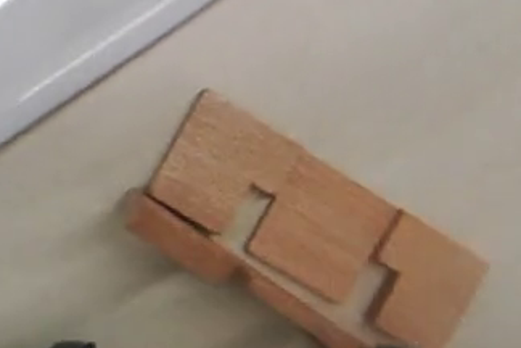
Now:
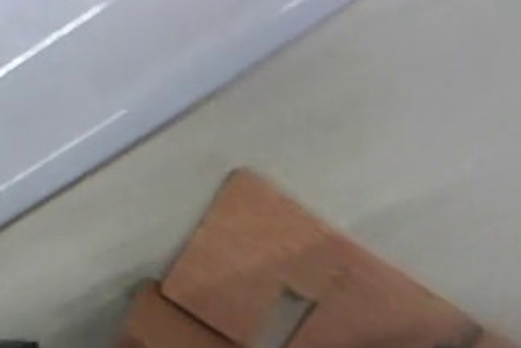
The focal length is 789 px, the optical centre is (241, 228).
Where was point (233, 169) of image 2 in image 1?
[202, 90]
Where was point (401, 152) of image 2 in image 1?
[331, 71]
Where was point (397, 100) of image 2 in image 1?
[326, 30]
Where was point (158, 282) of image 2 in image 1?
[146, 186]
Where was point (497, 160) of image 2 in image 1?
[402, 76]
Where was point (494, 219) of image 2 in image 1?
[404, 124]
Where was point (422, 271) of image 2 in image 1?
[353, 168]
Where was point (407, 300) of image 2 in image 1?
[345, 192]
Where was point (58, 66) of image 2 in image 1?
[54, 2]
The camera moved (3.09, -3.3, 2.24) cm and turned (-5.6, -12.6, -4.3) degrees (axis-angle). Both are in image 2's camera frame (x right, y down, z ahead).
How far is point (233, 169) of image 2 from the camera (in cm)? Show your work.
Match in image 1: (202, 90)
Lens distortion: small
With the camera's turn undone = (202, 90) rotated by (5.6, 12.6, 4.3) degrees = (392, 10)
Disparity in x = 392 − 233 = 159 px
Pixels from centre = 392 − 241 = 151 px
Depth = (focal length × move right − pixels from centre × move ahead) ÷ disparity = (789 × 3.09 − 151 × 2.24) ÷ 159 = (2438.01 − 338.24) ÷ 159 = 2099.77 ÷ 159 = 13.2 cm
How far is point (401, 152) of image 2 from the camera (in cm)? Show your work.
Match in image 1: (331, 71)
Lens distortion: small
With the camera's turn undone = (331, 71) rotated by (5.6, 12.6, 4.3) degrees = (535, -7)
Disparity in y = -7 − 152 = -159 px
Pixels from centre = -7 − 228 = -235 px
Depth = (focal length × move down − pixels from centre × move ahead) ÷ disparity = (789 × (-3.3) − (-235) × 2.24) ÷ (-159) = (-2603.7 − (-526.4)) ÷ (-159) = -2077.3 ÷ (-159) = 13.1 cm
